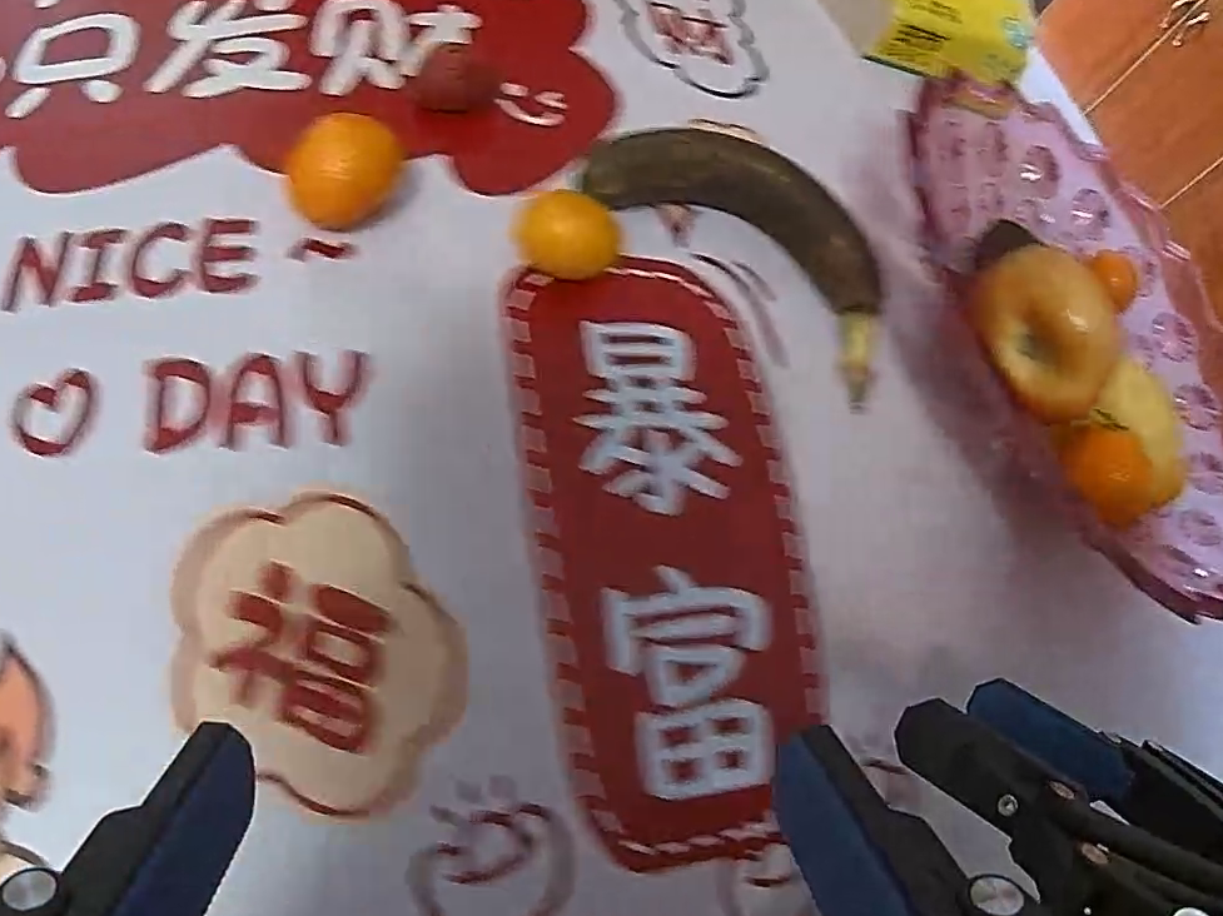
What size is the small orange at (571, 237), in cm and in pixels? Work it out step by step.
Actual size ≈ 3.6 cm
Edges: (519, 212), (616, 260)
Size in the image = sqrt((616 - 519)^2 + (260 - 212)^2) = 108 px
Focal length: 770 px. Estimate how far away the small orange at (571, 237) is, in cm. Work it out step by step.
Depth = focal length * actual size / size in the image = 770 * 3.6 / 108 = 25.7 cm
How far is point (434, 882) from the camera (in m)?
0.199
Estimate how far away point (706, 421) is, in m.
0.259
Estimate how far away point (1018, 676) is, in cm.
26.1
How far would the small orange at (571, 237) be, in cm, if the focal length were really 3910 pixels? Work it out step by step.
Depth = focal length * actual size / size in the image = 3910 * 3.6 / 108 = 130.3 cm
